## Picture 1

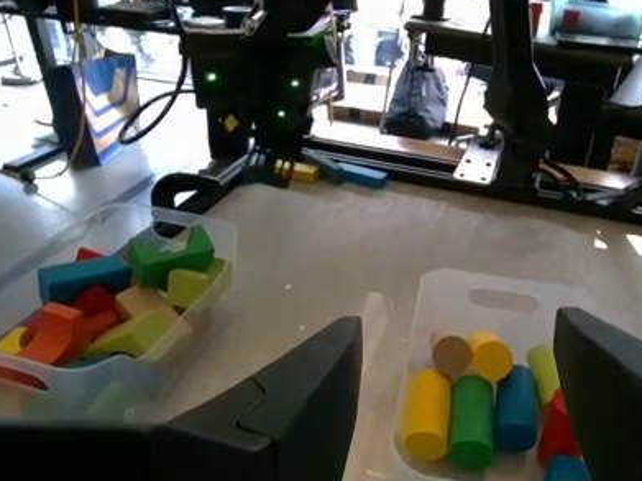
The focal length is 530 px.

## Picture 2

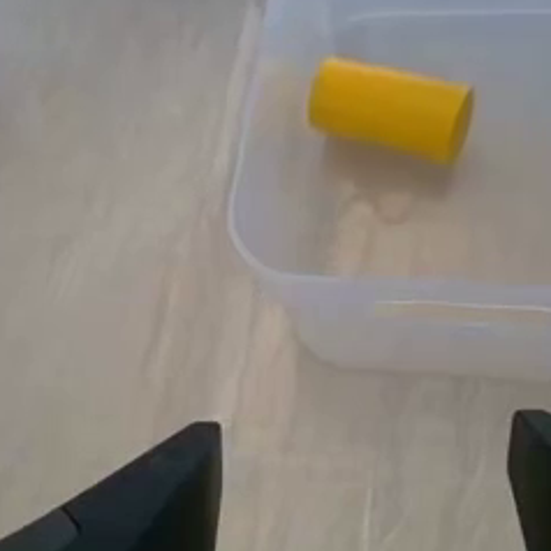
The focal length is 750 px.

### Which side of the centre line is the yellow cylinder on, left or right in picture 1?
Right

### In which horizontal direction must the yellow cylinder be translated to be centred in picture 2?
Left

